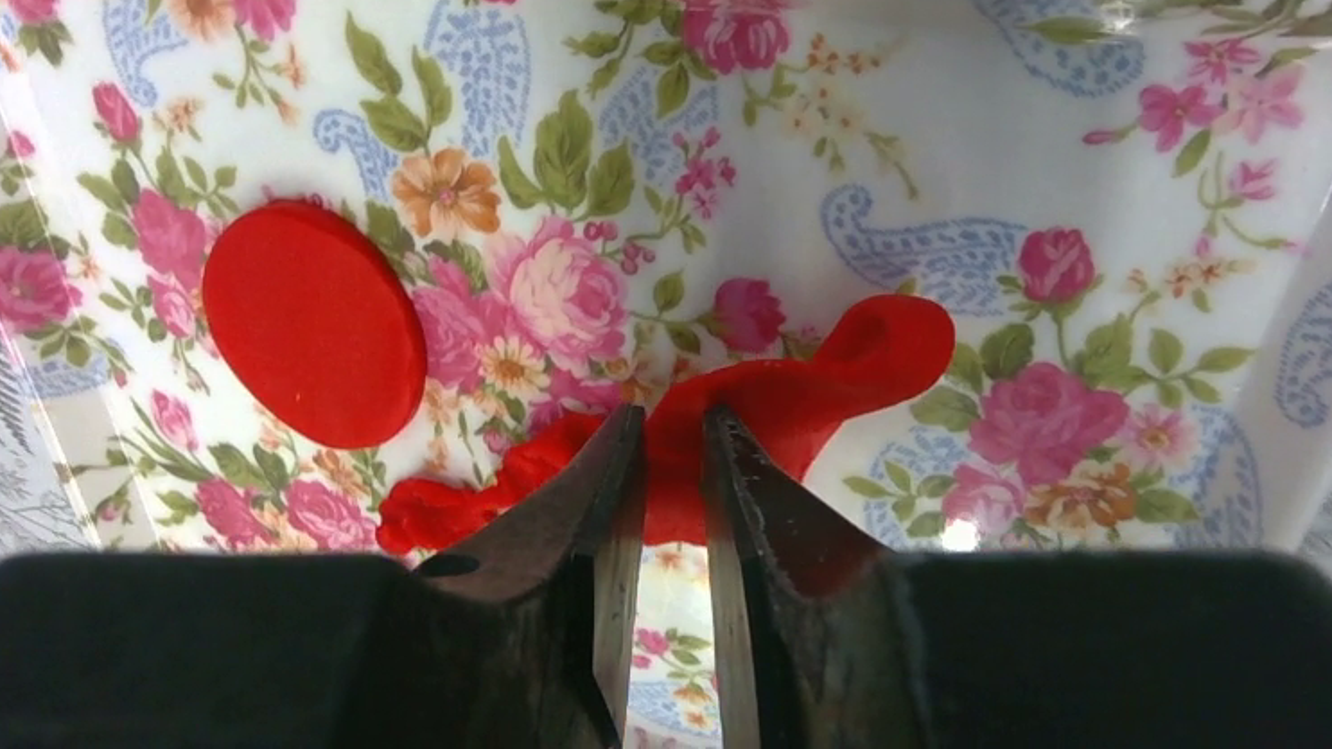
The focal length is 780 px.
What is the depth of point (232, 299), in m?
0.186
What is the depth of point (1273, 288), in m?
0.121
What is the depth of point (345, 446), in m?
0.197
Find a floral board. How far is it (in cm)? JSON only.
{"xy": [661, 139], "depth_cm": 13.9}
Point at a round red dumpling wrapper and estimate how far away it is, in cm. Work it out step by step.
Location: (307, 304)
Edge pixels: (235, 221), (399, 430)
Size in the image = √((399 - 235)² + (430 - 221)²) = 266 px
Physical size ≈ 6.0 cm
Distance = focal length · physical size / size in the image = 780 · 6.0 / 266 = 17.6 cm
